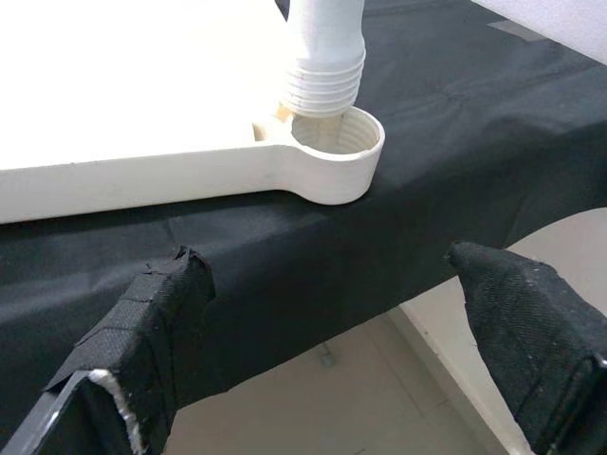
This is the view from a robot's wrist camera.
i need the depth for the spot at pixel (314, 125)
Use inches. 9.5 inches
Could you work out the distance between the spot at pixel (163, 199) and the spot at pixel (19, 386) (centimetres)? 11.2 centimetres
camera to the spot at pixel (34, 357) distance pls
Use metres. 0.180 metres
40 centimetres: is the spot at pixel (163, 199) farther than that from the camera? No
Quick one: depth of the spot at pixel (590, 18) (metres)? 0.404 metres
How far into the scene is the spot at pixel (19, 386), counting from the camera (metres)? 0.181 metres
